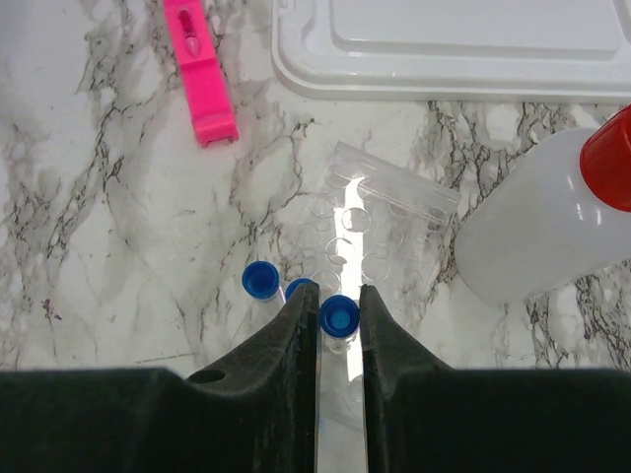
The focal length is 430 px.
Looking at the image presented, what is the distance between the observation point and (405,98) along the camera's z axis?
0.285 m

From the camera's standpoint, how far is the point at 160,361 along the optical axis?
0.231m

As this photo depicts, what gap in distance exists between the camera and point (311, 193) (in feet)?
0.864

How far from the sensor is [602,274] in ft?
0.816

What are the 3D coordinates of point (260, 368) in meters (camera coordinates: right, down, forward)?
(-0.010, 0.024, 0.078)

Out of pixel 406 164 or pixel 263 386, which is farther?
pixel 406 164

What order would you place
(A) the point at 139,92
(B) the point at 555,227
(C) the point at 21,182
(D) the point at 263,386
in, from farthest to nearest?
(A) the point at 139,92 → (C) the point at 21,182 → (B) the point at 555,227 → (D) the point at 263,386

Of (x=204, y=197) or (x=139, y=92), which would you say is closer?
(x=204, y=197)

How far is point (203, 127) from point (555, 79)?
0.236 metres

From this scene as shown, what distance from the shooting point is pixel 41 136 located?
275mm

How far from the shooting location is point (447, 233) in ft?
0.842

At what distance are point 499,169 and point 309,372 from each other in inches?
8.91

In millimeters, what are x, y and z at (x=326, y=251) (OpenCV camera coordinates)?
(7, 9, 251)

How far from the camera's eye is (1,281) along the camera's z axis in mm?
245

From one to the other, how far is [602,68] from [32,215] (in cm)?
38.1

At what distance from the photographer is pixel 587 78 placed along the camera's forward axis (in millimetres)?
280

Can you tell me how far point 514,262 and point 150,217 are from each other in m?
0.201

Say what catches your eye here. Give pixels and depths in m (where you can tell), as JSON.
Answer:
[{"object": "clear tube rack", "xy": [376, 213]}, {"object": "clear squeeze bottle", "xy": [556, 227]}, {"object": "white lid", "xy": [467, 44], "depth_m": 0.285}, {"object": "blue-capped clear tube", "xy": [338, 315]}]
